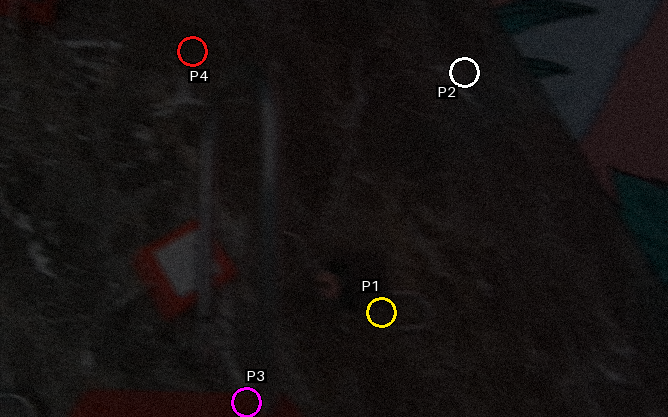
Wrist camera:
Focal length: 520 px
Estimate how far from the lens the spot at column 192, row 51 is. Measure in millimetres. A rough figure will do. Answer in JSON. {"value_mm": 366}
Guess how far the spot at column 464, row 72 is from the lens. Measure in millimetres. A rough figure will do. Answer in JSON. {"value_mm": 507}
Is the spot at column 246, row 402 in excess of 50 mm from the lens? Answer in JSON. {"value": true}
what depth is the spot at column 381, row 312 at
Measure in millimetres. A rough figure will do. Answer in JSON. {"value_mm": 364}
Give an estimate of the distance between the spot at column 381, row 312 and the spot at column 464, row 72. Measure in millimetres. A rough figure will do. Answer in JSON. {"value_mm": 237}
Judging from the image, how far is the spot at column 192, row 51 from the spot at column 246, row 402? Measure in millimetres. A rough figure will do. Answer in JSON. {"value_mm": 319}
